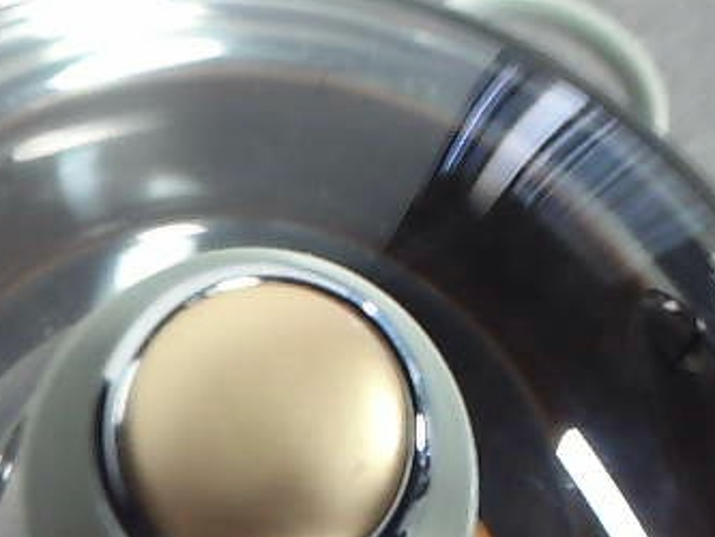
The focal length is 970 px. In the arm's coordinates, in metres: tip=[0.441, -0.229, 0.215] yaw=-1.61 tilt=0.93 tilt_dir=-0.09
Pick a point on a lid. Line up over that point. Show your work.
Lid: pixel (301, 226)
Where the gripper would land: (307, 337)
Error right in the image ~ 0.005 m
Error up in the image ~ 0.066 m
Image right, in the arm's axes = (cos(yaw), sin(yaw)) = (cos(-1.61), sin(-1.61)) = (-0.039, -0.999)
Image up, in the arm's axes = (-sin(yaw), cos(yaw)) = (0.999, -0.039)
Move = error right * image right + error up * image up = 0.005 * (-0.039, -0.999) + 0.066 * (0.999, -0.039) = (0.066, -0.008) m
Target = tip + move = (0.441, -0.229) + (0.066, -0.008) = (0.507, -0.237) m
Distance to move = sqrt(0.066**2 + (-0.008)**2) = 0.066 m
Lined up already (within 0.02 m)? 0.066 >= 0.02, so no
